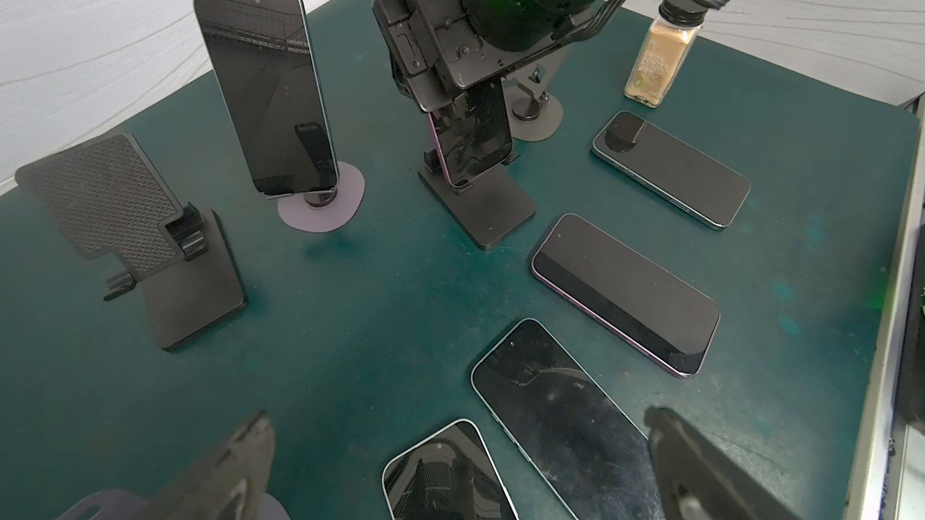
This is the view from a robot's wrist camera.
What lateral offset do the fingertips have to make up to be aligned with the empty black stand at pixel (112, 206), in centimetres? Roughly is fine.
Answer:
Left: 24 cm.
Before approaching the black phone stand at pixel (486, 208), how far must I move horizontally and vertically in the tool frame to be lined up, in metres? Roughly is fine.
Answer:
Right: 0.03 m; down: 0.07 m.
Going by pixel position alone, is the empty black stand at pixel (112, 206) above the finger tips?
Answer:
Yes.
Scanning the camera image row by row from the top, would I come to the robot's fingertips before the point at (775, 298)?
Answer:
No.
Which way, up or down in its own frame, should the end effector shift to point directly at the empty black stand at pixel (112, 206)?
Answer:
Down.
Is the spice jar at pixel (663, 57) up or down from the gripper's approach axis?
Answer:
Up.
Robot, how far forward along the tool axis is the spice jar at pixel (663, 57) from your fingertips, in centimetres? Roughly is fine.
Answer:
Roughly 36 cm.
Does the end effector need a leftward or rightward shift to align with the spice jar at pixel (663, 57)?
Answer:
Right.
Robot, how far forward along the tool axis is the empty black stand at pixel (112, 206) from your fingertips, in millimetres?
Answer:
Roughly 184 mm.
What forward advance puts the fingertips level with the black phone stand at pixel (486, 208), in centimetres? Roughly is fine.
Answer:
Roughly 27 cm.
